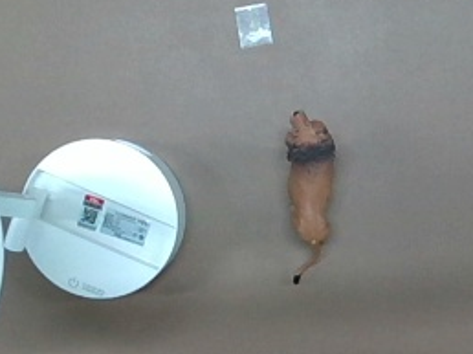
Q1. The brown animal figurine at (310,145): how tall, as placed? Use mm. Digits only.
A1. 68

